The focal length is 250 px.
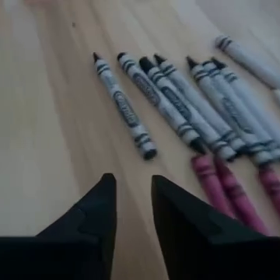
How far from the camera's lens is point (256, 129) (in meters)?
0.158

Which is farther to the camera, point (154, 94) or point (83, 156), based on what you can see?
point (154, 94)

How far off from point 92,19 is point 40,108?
3.76 inches

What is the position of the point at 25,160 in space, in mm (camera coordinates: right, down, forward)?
(-66, 12, 140)

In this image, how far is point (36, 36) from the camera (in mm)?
192

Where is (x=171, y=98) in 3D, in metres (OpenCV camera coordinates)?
(0.019, -0.026, 0.165)

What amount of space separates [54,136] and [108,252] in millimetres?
90

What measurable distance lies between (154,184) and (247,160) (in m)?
0.079

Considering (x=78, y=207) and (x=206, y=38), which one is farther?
(x=206, y=38)

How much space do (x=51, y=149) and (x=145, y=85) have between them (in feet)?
0.240

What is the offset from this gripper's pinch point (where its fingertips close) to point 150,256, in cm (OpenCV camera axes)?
(0.6, 3.7, 1.4)

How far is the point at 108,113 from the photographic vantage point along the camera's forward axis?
0.162m

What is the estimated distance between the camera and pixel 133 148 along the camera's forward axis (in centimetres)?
15.1

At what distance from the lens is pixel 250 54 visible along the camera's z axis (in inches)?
7.59

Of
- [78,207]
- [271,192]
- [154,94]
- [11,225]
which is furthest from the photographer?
[154,94]

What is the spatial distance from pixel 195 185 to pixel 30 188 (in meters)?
0.090

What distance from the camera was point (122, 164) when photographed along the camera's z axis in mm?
145

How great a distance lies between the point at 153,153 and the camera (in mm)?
147

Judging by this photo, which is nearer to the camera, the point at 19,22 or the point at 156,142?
the point at 156,142

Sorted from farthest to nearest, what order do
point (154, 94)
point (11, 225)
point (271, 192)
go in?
point (154, 94) → point (271, 192) → point (11, 225)

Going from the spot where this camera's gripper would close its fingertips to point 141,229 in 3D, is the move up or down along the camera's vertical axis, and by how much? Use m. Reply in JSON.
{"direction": "down", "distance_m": 0.027}

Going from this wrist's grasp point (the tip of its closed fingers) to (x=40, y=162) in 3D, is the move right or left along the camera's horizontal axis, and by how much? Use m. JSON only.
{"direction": "left", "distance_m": 0.055}

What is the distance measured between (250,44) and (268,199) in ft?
0.409

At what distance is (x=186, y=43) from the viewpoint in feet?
0.660

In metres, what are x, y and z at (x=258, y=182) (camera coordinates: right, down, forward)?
(0.065, 0.024, 0.149)

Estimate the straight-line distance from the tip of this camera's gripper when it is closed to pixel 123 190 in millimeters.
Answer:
31

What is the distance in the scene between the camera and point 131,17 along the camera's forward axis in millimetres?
212
